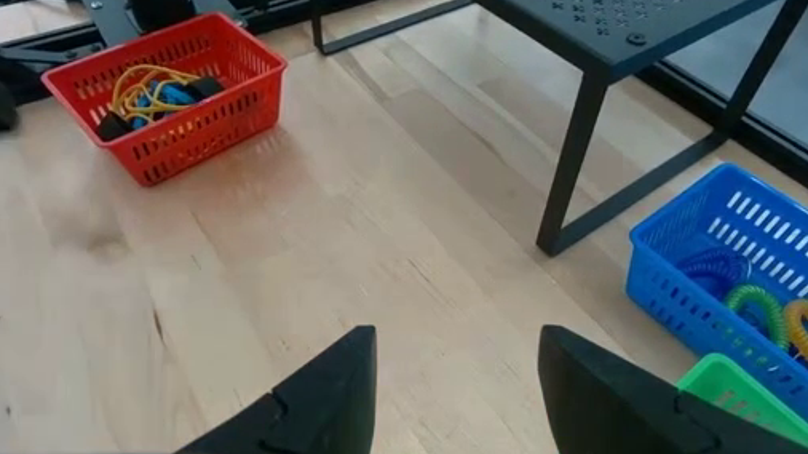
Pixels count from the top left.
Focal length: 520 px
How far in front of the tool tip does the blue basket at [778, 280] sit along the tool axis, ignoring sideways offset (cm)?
The approach-axis offset between the TCP and the blue basket at [778, 280] is 23 cm.
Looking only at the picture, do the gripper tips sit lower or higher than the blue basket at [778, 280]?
In the picture, the gripper tips appear lower than the blue basket at [778, 280].
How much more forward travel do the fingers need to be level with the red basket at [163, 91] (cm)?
Counting only the direction the gripper points, the red basket at [163, 91] is ahead of the jaw tips by 34 cm.
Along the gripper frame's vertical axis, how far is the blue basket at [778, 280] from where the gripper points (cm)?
In the tool frame, the vertical correction needed to align with the blue basket at [778, 280] is 8 cm down.
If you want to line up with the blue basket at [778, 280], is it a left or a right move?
To reach the blue basket at [778, 280], the hand has to go right.
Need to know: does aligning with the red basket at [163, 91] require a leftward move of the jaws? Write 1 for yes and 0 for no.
1
